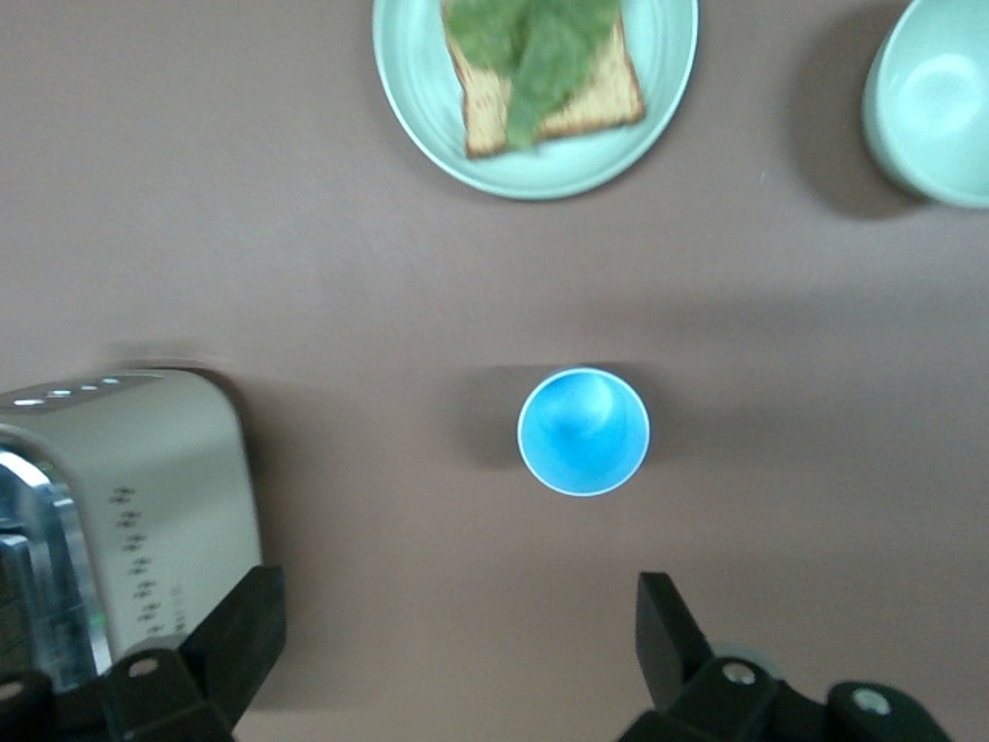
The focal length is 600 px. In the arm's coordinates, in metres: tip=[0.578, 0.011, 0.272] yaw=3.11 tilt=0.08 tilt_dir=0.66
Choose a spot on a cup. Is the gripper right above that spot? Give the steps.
Cup: pixel (581, 421)
Spot straight below the gripper: (507, 411)
Gap right in the picture ≈ 0.053 m
Gap up in the picture ≈ -0.006 m
Picture right, in the arm's axes = (cos(yaw), sin(yaw)) = (cos(3.11), sin(3.11)) = (-1.000, 0.032)
Picture up, in the arm's axes = (-sin(yaw), cos(yaw)) = (-0.032, -1.000)
Move = gap right × picture right + gap up × picture up = 0.053 × (-1.000, 0.032) + (-0.006) × (-0.032, -1.000) = (-0.053, 0.008) m
New position = tip + move = (0.578, 0.011) + (-0.053, 0.008) = (0.525, 0.019) m
Length of the move = √((-0.053)² + 0.008²) = 0.054 m
Lined up (within 0.02 m)? 0.054 ≥ 0.02, so no
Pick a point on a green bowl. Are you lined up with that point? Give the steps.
Green bowl: pixel (924, 101)
Spot straight below the gripper: (507, 411)
Gap right in the picture ≈ 0.267 m
Gap up in the picture ≈ 0.201 m
Picture right, in the arm's axes = (cos(yaw), sin(yaw)) = (cos(3.11), sin(3.11)) = (-1.000, 0.032)
Picture up, in the arm's axes = (-sin(yaw), cos(yaw)) = (-0.032, -1.000)
Move = gap right × picture right + gap up × picture up = 0.267 × (-1.000, 0.032) + 0.201 × (-0.032, -1.000) = (-0.273, -0.192) m
New position = tip + move = (0.578, 0.011) + (-0.273, -0.192) = (0.305, -0.181) m
Length of the move = √((-0.273)² + (-0.192)²) = 0.334 m
Lined up (within 0.02 m)? 0.334 ≥ 0.02, so no
